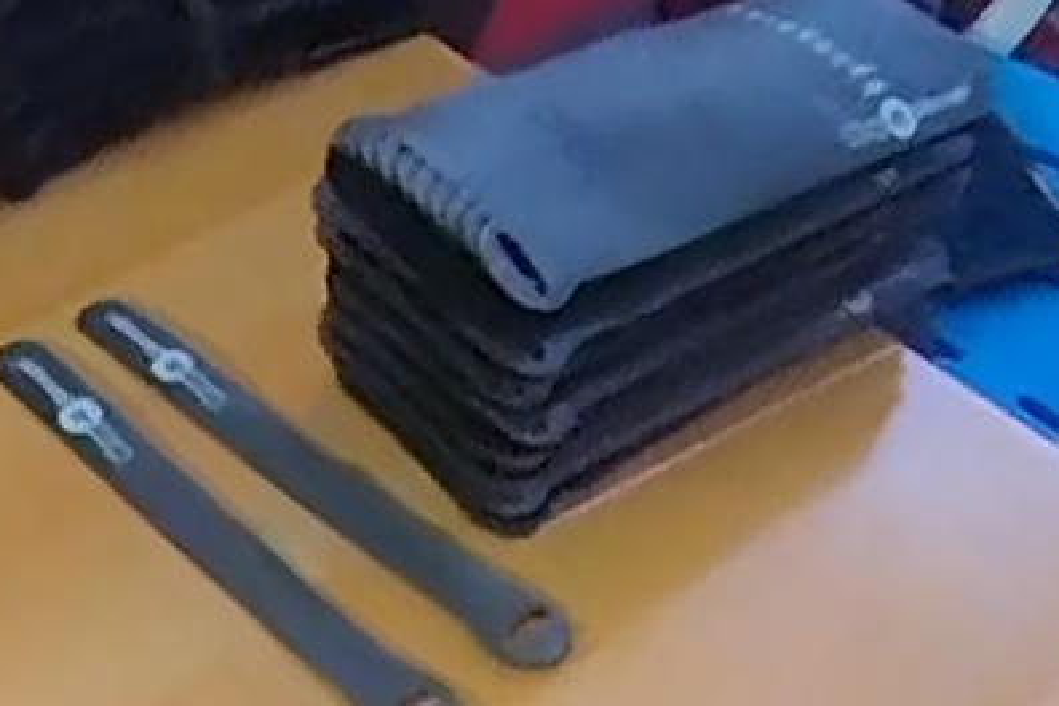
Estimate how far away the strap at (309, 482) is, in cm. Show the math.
Opposite edges: (99, 300), (561, 662)
True span ~ 17.5 cm
Span in pixels = sqrt((561 - 99)**2 + (662 - 300)**2) = 587 px
Focal length ~ 1690 px
Distance = focal length * true span / span in pixels = 1690 * 17.5 / 587 = 50.4 cm
